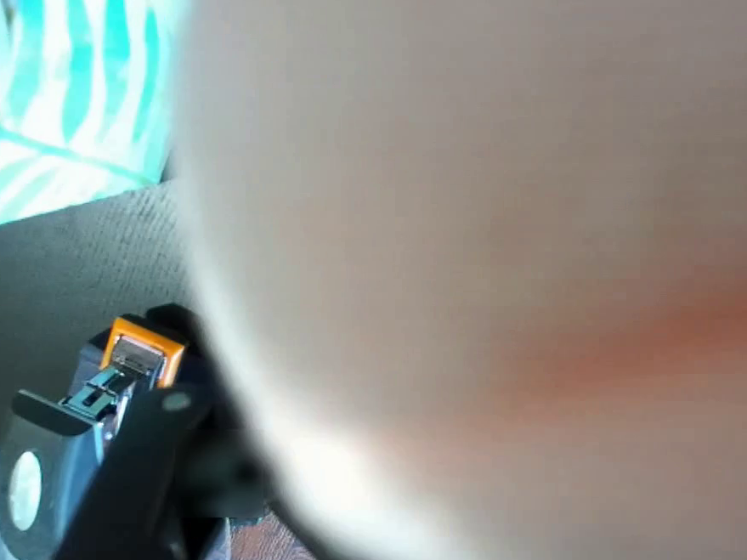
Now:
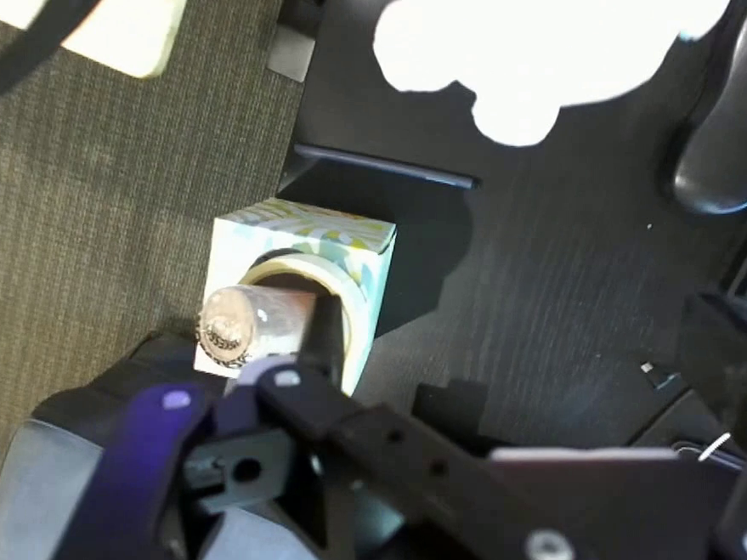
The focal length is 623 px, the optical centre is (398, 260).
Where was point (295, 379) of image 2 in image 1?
on the gripper
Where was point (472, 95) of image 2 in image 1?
out of view
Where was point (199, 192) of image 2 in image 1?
hidden
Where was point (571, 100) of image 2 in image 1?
out of view
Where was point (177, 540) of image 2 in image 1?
on the gripper
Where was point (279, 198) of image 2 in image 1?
out of view
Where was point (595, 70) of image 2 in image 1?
out of view
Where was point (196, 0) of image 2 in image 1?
out of view
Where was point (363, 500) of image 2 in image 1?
on the gripper
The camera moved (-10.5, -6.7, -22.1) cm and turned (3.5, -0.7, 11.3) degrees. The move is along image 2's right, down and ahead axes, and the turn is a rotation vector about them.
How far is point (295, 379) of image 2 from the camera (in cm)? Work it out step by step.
Same point in image 1: it moves with the camera, so can't triangulate
Depth by eye ≈ 11.5 cm
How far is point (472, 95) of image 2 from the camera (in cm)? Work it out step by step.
Same point in image 1: out of view, so can't triangulate
Depth by eye ≈ 50.8 cm
